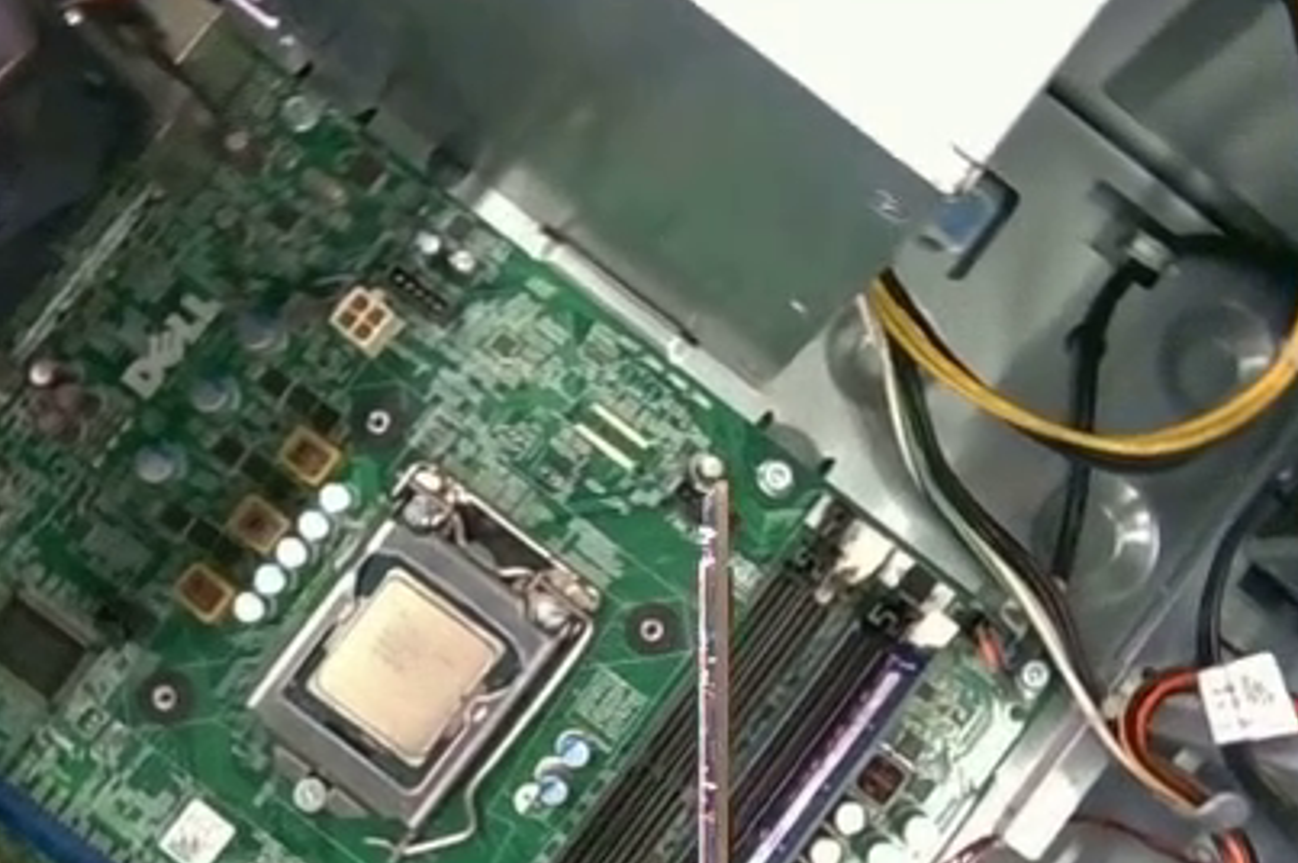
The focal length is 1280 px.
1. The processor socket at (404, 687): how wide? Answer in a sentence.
I'd say 1.9 inches.
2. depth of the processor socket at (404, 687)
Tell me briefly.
10.7 inches.
